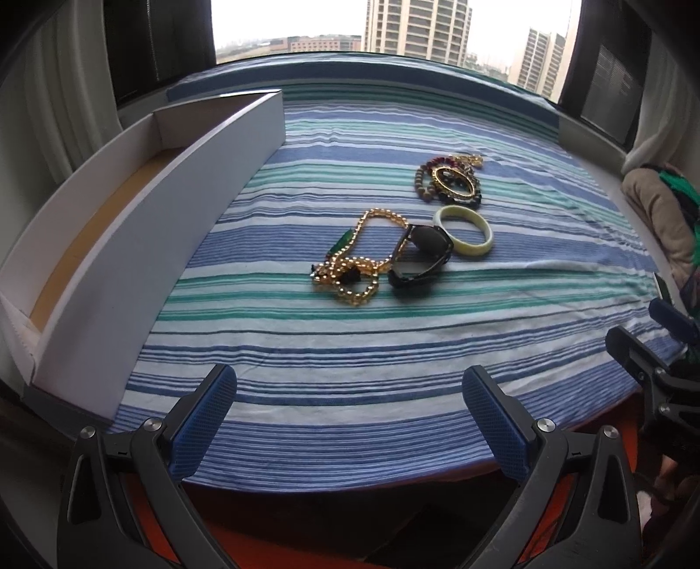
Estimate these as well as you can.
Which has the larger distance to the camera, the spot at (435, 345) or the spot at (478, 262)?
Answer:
spot at (478, 262)
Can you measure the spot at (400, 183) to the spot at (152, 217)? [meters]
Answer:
0.281
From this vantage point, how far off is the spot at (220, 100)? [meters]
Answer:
0.325
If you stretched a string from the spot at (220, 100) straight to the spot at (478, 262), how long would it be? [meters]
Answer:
0.448
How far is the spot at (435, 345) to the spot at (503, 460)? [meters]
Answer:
0.137
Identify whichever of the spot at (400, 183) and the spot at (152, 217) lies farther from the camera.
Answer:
spot at (400, 183)
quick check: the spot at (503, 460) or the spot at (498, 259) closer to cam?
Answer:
spot at (503, 460)
